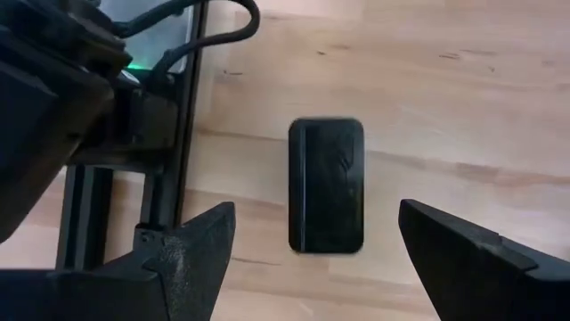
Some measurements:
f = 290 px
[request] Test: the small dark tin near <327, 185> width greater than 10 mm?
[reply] yes
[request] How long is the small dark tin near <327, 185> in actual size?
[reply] approx. 5.6 cm
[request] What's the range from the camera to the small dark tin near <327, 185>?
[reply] approx. 12.0 cm
